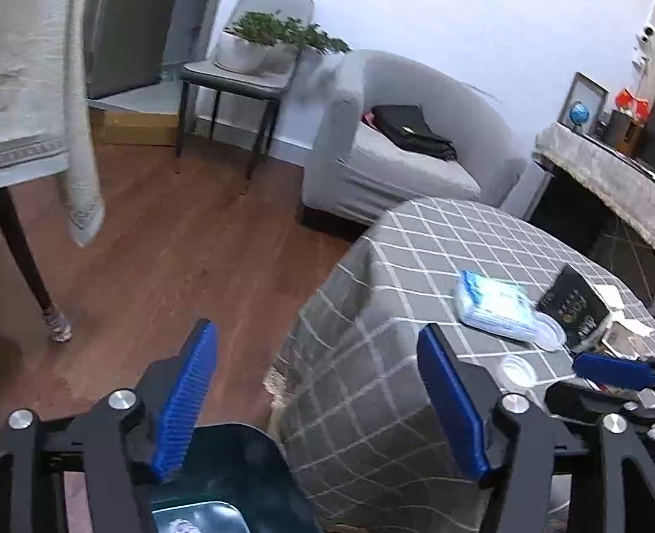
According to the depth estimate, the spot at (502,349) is 0.27 metres from the camera.
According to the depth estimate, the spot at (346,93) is 1.01 metres from the camera.
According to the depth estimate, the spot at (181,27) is 2.38 metres from the camera.
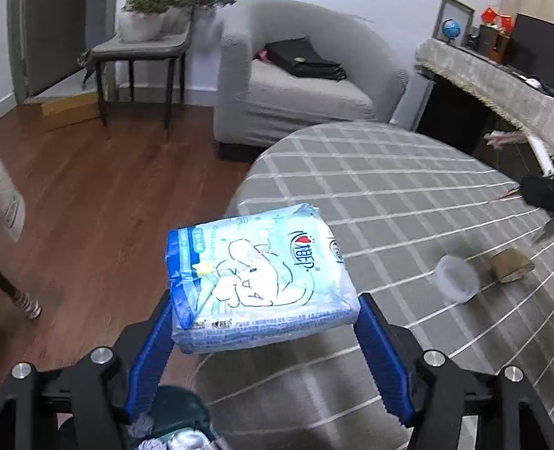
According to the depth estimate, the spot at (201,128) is 1.39 metres from the camera.
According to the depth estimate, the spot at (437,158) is 0.38 metres from the camera.
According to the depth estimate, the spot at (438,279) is 0.21 metres from the camera.
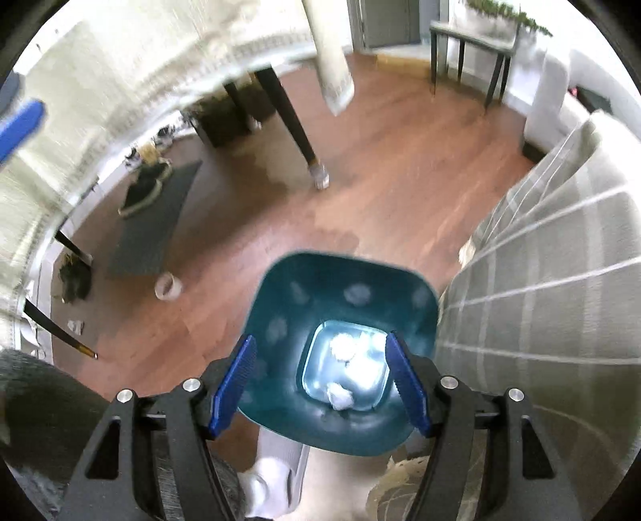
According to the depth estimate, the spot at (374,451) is 0.20 metres from the camera.
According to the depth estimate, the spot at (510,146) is 0.73 metres from the camera.
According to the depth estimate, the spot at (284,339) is 0.43 metres from the camera.
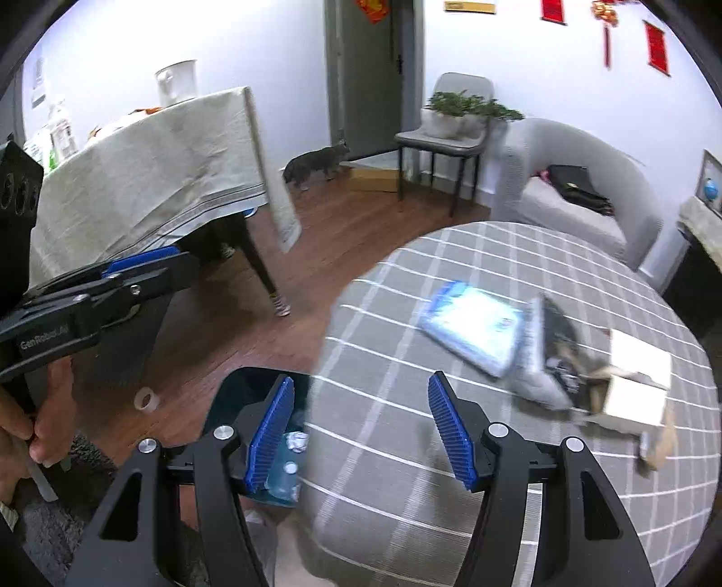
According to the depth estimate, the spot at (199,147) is 0.42 metres from the camera.
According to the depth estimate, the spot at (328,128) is 1.99 metres from the camera.
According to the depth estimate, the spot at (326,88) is 1.73 metres from the camera.
